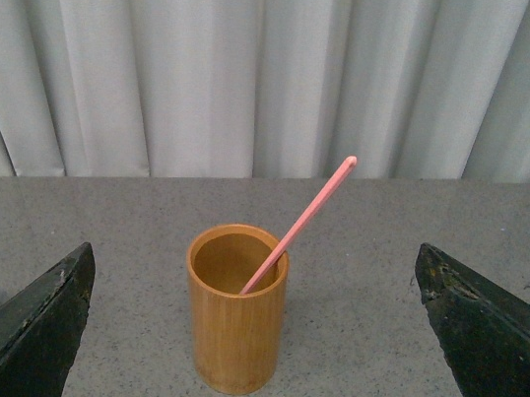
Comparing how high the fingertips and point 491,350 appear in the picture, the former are higher.
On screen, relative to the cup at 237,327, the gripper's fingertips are higher.
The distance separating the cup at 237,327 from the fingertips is 21.3 cm.
